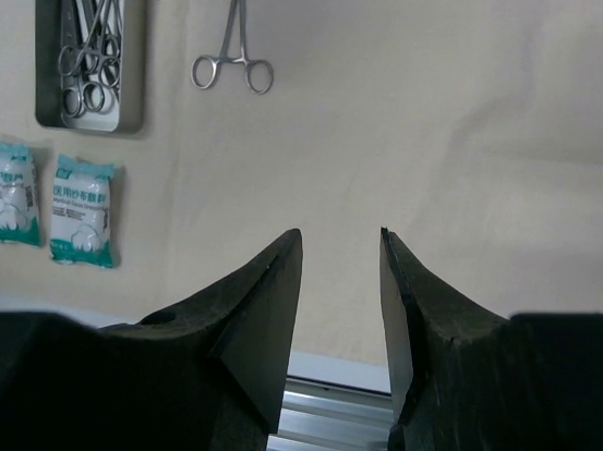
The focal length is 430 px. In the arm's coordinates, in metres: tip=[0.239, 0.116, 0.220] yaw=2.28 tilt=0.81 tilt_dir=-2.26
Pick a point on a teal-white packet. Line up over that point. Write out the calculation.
Teal-white packet: at (80, 227)
Going straight down, the gripper lands at: (397, 190)
Offset right in the image ≈ -0.285 m
Offset up in the image ≈ -0.035 m
Image right, in the arm's axes = (cos(yaw), sin(yaw)) = (cos(2.28), sin(2.28)) = (-0.651, 0.759)
Image up, in the arm's axes = (-sin(yaw), cos(yaw)) = (-0.759, -0.651)
Move = offset right × image right + offset up × image up = -0.285 × (-0.651, 0.759) + (-0.035) × (-0.759, -0.651) = (0.212, -0.194) m
Target = tip + move = (0.239, 0.116) + (0.212, -0.194) = (0.451, -0.078) m
Length of the move = √(0.212² + (-0.194)²) = 0.287 m
Lined up already (within 0.02 m)? 0.287 ≥ 0.02, so no
